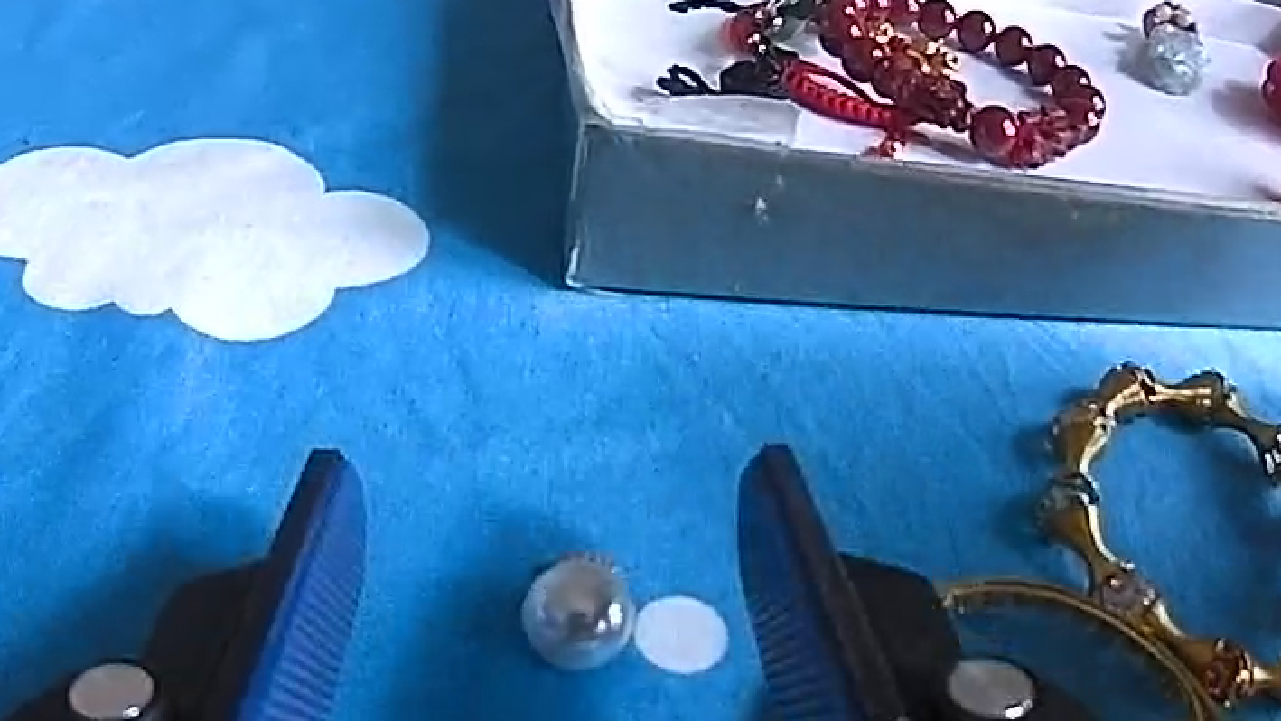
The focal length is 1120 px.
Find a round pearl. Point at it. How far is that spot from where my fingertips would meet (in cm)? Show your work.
Where the fingertips would meet: at (550, 499), depth ≈ 13.1 cm
Round pearl: at (580, 613), depth ≈ 13.2 cm
Forward = object depth - fingertip depth = 13.2 - 13.1 = 0.1 cm
Right of the fingertips ≈ 0.4 cm
Down from the fingertips ≈ 1.5 cm
Straight-line distance = sqrt(forward^2 + right^2 + down^2) = sqrt(0.1^2 + 0.4^2 + 1.5^2) = 1.6 cm
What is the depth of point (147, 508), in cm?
14.3
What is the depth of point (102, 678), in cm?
7.7
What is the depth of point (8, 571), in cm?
13.0
